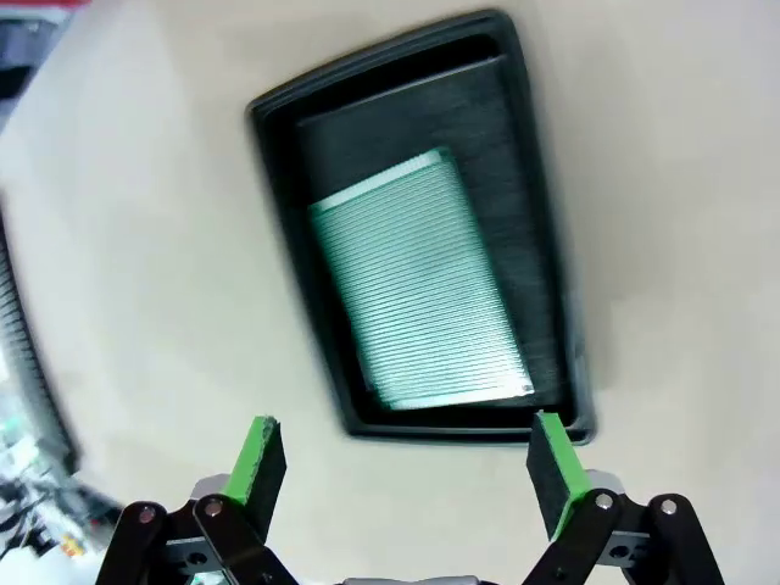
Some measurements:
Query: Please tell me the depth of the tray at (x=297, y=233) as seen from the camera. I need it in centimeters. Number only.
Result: 21.9
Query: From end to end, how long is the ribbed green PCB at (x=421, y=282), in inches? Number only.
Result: 4.8
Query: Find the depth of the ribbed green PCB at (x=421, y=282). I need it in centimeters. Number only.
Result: 21.1
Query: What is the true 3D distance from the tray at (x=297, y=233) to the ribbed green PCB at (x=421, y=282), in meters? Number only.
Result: 0.068
